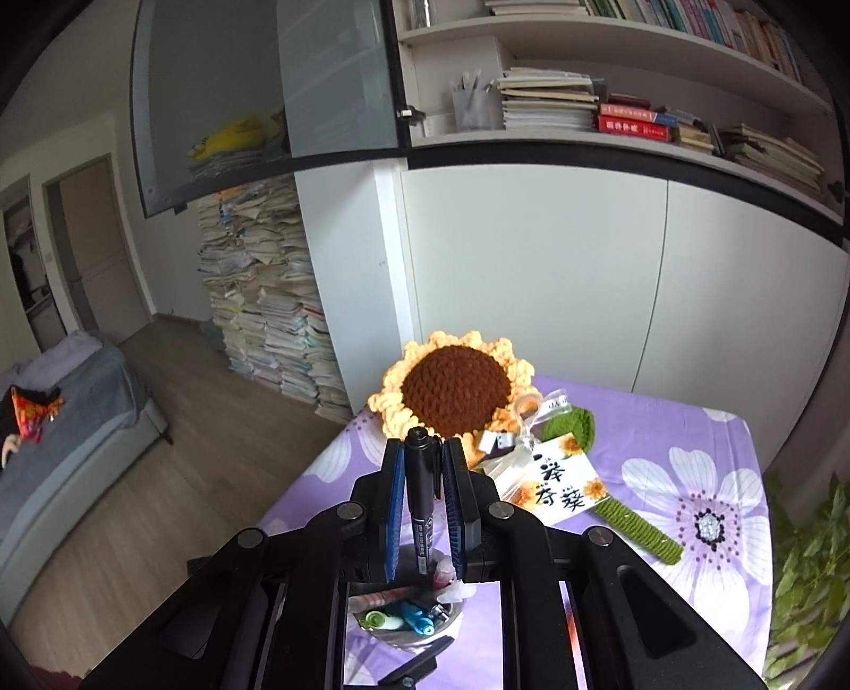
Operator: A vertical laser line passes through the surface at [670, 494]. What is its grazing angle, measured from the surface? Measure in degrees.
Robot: 90
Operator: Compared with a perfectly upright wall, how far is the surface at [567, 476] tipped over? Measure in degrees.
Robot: 82
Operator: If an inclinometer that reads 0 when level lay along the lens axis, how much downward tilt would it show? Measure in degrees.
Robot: 31
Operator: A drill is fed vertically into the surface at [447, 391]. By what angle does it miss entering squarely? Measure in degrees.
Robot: 33
